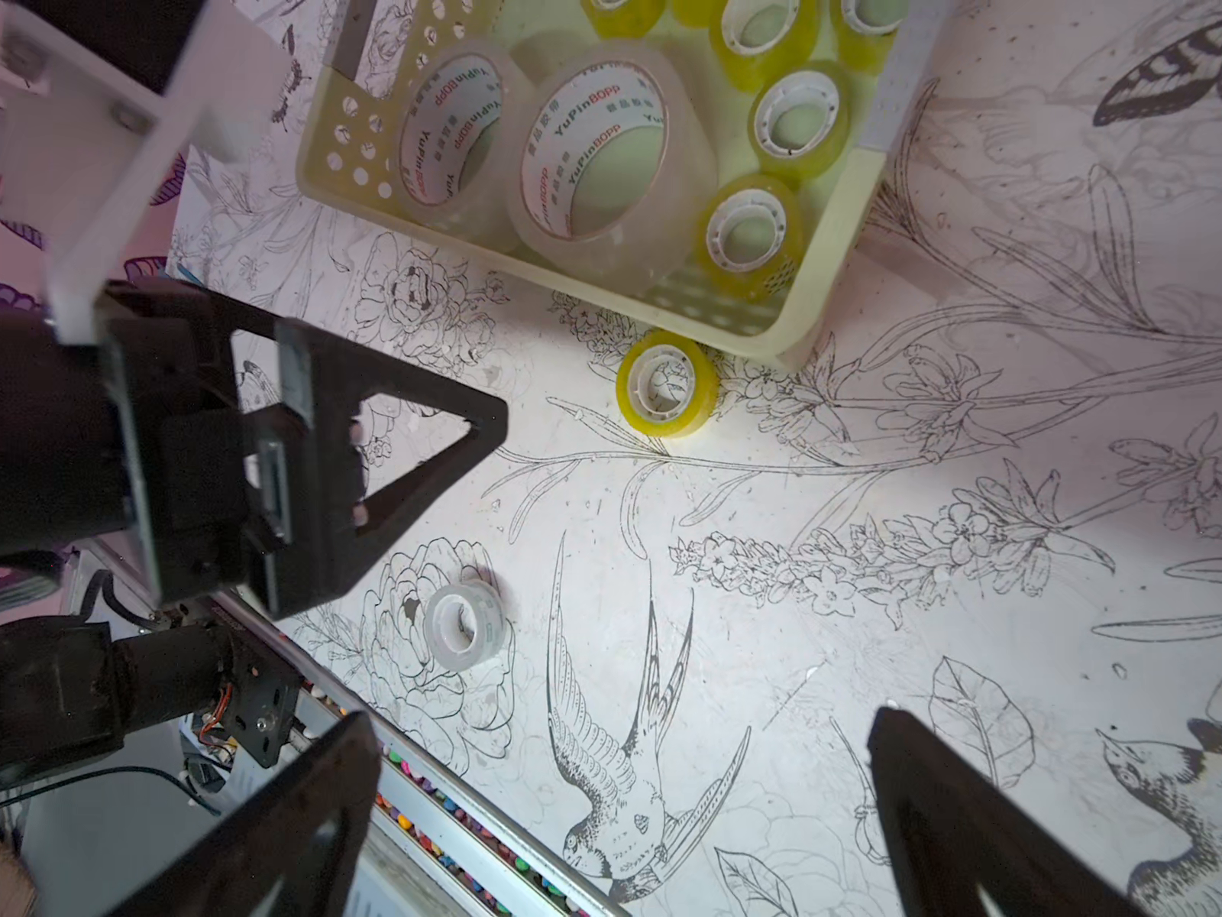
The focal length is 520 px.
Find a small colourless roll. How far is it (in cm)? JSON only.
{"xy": [464, 624], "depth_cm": 31.7}
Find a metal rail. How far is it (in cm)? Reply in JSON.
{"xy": [457, 833], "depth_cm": 31.1}
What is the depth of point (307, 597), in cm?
13.4
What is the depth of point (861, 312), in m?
0.23
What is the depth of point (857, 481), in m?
0.23
